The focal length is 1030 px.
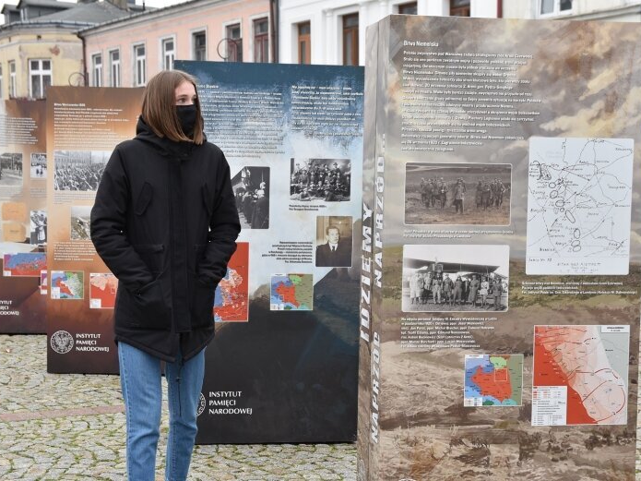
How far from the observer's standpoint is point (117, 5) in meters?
55.1

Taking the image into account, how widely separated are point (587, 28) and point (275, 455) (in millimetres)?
2814

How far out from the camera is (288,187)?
562cm

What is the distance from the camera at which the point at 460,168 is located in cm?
404

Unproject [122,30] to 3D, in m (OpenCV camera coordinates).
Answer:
(-8.43, -8.94, 43.59)

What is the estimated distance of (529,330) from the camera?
4.20 metres

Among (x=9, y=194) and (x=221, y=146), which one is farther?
(x=9, y=194)

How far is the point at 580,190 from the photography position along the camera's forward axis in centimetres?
421

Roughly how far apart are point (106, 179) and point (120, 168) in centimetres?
7

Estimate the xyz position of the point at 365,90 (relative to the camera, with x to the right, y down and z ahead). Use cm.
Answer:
(19, -64, 434)

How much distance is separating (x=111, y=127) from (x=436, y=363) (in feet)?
14.0

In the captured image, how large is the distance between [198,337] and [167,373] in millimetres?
216

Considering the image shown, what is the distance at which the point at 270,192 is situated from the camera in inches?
221

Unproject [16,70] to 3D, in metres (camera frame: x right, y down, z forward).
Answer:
(-14.69, -8.19, 49.48)

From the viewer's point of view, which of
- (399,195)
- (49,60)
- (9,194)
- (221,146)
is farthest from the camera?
(49,60)

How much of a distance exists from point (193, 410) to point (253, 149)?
1763 millimetres

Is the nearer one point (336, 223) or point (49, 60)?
point (336, 223)

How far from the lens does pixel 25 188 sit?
9717 millimetres

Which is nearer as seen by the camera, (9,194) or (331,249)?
(331,249)

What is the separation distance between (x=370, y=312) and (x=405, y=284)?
0.23m

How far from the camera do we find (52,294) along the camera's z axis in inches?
312

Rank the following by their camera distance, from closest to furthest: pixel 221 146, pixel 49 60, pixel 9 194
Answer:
pixel 221 146, pixel 9 194, pixel 49 60

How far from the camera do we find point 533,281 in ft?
13.7
